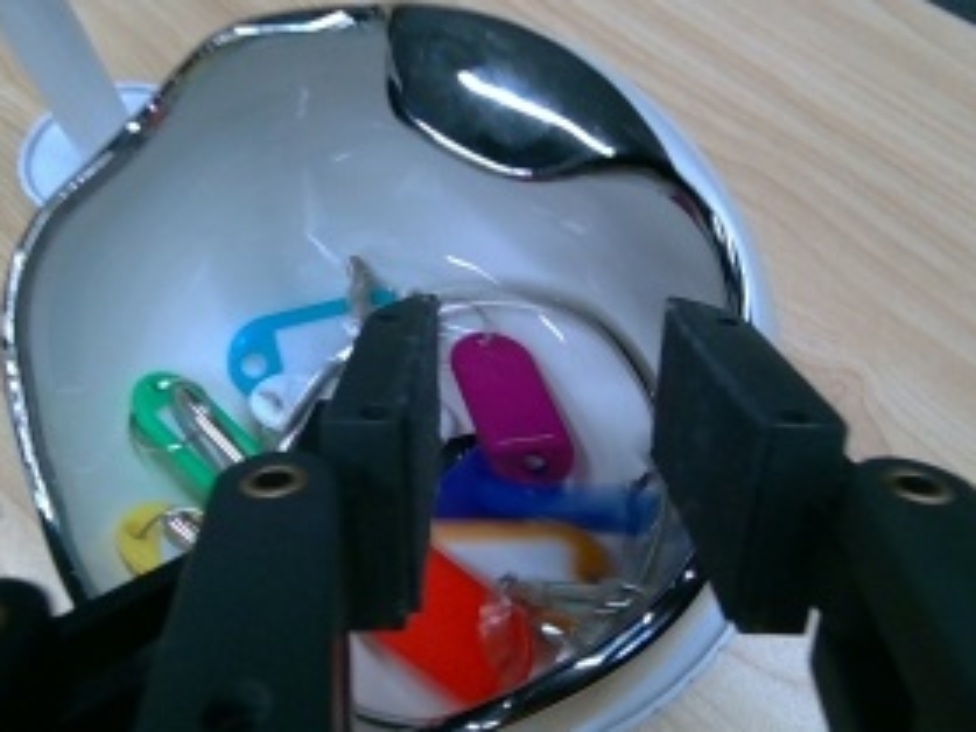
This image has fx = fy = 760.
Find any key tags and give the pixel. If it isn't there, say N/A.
(508, 408)

